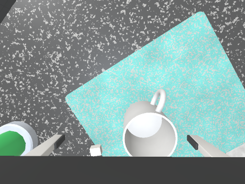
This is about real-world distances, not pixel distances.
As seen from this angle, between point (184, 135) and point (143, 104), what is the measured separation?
128 millimetres

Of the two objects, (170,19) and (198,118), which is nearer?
(170,19)

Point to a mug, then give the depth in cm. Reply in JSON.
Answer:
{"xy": [149, 129], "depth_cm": 32.3}

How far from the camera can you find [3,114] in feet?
1.10

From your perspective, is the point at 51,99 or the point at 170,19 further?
the point at 51,99

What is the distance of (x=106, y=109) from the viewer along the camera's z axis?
32.4cm

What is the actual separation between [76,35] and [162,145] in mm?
277

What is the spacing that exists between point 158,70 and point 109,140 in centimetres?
18.9

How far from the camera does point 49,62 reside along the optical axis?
316 mm

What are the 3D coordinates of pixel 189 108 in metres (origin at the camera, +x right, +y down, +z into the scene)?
(0.146, 0.036, 0.318)

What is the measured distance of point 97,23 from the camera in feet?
0.99

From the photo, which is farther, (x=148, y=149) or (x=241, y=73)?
(x=241, y=73)

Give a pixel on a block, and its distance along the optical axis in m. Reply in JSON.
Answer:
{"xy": [95, 150], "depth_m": 0.321}

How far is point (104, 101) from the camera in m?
0.32

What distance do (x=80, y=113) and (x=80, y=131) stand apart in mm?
42

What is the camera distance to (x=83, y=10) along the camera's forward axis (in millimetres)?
300

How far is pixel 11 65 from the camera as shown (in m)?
0.32

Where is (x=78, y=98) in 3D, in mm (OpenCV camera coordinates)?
(-97, 14, 323)

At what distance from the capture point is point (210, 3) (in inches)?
11.43
